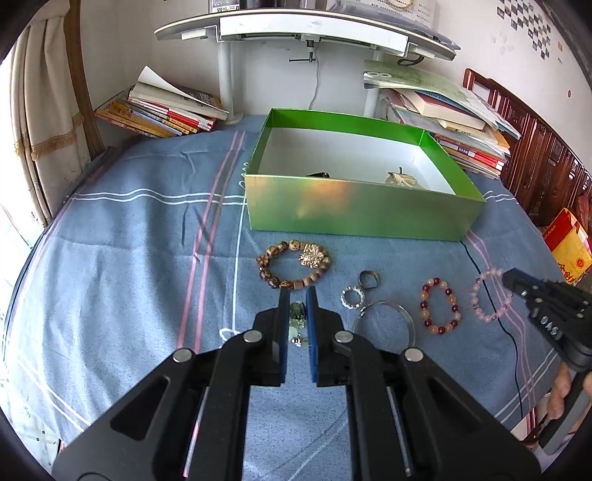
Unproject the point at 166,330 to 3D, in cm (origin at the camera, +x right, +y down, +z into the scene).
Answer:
(-11.4, 8.4, 16.5)

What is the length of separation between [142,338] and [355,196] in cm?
24.1

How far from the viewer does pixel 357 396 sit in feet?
0.162

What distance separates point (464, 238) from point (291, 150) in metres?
0.310

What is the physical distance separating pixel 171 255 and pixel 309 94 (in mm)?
517

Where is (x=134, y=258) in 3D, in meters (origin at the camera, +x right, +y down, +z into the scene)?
(-0.184, 0.026, 0.212)

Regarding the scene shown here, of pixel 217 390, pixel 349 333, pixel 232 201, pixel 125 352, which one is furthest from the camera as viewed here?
pixel 232 201

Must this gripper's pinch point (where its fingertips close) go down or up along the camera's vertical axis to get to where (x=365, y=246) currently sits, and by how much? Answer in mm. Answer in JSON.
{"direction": "up", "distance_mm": 22}

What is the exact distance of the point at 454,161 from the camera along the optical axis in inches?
10.28

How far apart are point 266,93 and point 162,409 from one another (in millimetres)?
624

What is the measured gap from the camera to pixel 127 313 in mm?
171

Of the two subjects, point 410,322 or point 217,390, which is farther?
point 410,322

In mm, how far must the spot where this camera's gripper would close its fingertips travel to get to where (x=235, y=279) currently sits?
97

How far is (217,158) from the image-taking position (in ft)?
1.157

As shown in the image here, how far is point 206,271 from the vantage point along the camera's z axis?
0.694 feet

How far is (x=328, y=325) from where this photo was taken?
3.49 inches

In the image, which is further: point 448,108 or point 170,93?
point 170,93

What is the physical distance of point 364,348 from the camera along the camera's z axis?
0.070 m

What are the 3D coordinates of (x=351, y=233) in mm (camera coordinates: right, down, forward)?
(62, -2, 249)

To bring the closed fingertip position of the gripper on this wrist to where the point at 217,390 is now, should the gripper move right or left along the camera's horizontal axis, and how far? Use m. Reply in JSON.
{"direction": "left", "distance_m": 0.022}

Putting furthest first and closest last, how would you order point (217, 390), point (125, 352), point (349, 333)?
point (125, 352), point (349, 333), point (217, 390)

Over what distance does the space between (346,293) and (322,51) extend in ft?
1.783

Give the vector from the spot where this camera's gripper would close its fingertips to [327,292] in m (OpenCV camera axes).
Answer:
(0.030, 0.018, 0.075)

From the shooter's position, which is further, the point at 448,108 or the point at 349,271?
the point at 448,108

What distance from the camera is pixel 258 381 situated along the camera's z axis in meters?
0.065

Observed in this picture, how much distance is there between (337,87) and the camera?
49.9cm

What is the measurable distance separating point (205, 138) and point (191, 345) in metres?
0.370
